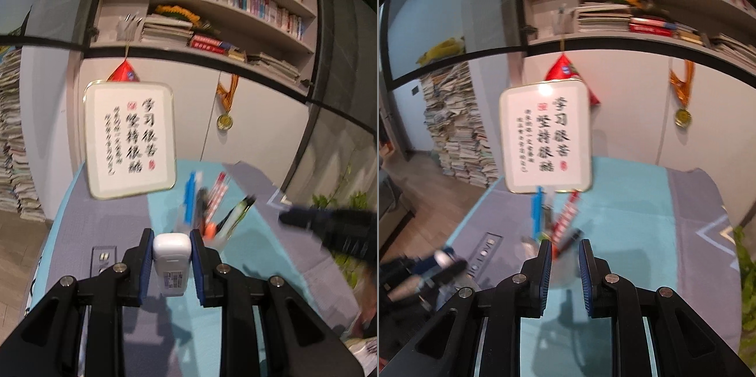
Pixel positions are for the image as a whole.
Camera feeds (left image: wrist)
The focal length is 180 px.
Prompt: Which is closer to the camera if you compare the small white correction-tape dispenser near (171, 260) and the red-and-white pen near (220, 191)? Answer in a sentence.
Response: The small white correction-tape dispenser is closer.

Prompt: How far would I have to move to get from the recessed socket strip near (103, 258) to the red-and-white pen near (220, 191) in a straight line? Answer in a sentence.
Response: My estimate is 19 cm.

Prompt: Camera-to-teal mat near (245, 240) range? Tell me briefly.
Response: Estimated at 32 cm.

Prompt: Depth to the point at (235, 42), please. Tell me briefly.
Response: 68 cm or so.

